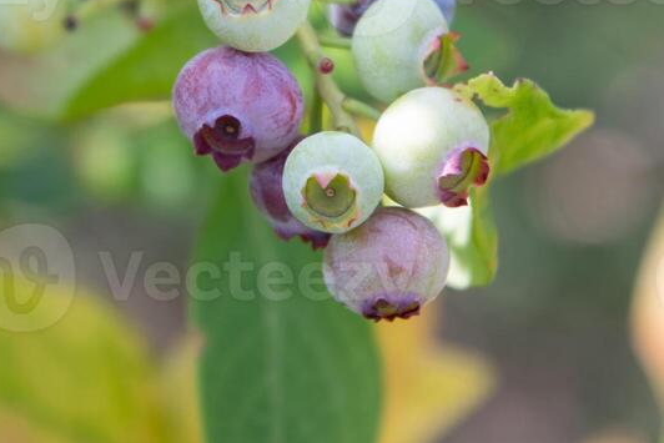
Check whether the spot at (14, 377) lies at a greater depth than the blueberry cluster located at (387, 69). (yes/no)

yes

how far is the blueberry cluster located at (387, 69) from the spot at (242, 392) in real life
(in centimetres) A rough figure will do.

5

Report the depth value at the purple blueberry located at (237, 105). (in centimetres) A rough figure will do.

19

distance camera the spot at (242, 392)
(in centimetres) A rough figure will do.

23

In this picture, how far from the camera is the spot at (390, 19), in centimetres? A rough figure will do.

20

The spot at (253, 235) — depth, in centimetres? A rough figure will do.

24

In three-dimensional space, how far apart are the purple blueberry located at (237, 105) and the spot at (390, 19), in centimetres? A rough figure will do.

2

